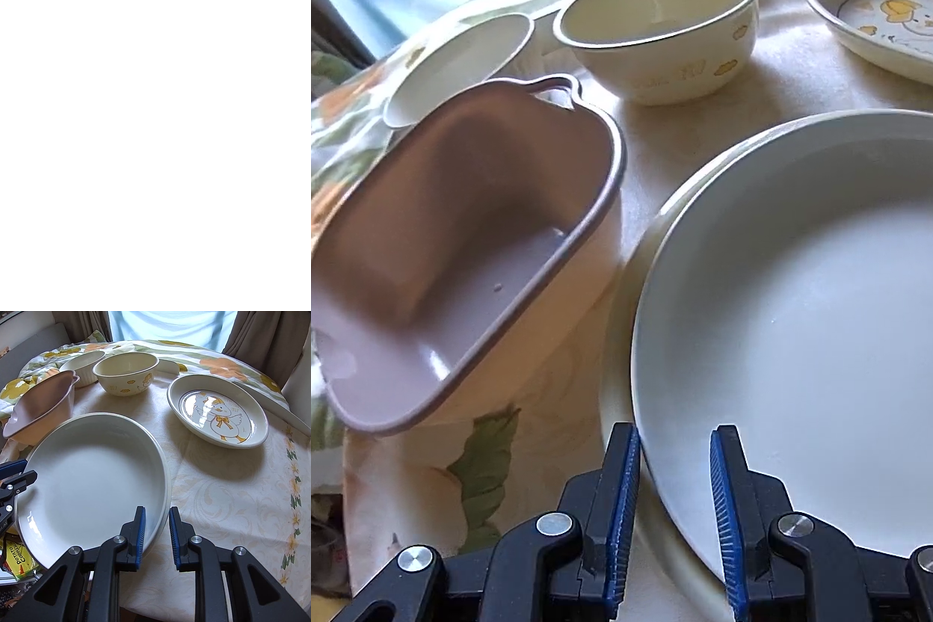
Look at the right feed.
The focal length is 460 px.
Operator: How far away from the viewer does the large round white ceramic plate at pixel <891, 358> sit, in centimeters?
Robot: That's 13.0 centimeters.
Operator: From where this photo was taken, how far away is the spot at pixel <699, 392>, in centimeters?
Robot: The depth is 13.3 centimeters.
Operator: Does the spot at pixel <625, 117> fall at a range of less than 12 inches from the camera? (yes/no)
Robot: Yes.
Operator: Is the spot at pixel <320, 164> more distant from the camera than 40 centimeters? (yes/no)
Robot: Yes.
